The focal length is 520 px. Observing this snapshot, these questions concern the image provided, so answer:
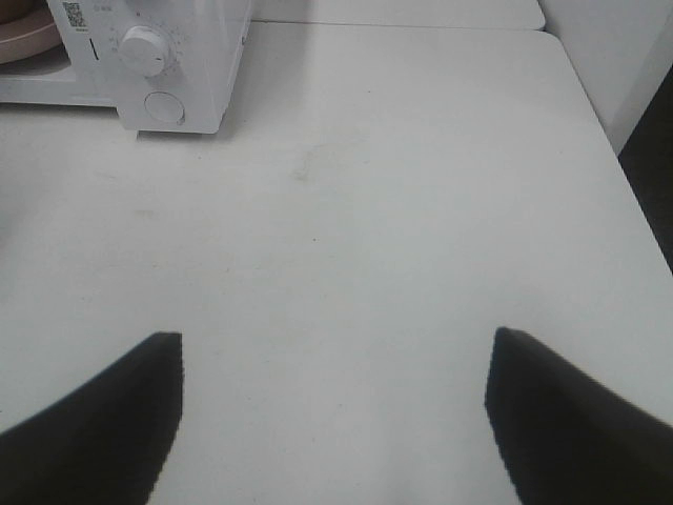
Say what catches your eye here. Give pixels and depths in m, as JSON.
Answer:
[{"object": "table", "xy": [421, 210], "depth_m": 0.470}]

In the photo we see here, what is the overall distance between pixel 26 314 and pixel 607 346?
0.423m

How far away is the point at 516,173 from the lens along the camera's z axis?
20.03 inches

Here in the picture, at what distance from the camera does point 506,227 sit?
1.509ft

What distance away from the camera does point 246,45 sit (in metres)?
0.641

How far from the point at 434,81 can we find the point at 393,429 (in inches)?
16.09

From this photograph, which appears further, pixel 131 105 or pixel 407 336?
pixel 131 105

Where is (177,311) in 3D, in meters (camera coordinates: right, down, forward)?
(-0.119, 0.059, 0.394)

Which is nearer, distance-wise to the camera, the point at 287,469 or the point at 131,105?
the point at 287,469

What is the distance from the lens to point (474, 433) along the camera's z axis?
1.112ft

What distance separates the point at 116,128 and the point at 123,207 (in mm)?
115

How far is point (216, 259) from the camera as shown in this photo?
16.82 inches

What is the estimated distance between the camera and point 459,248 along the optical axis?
442mm

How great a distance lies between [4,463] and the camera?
0.068 metres

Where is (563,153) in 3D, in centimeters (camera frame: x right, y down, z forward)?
(22.7, -8.0, 53.2)

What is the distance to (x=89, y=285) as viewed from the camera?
0.407 meters

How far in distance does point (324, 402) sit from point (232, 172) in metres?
0.243

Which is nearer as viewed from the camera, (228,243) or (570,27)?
(228,243)
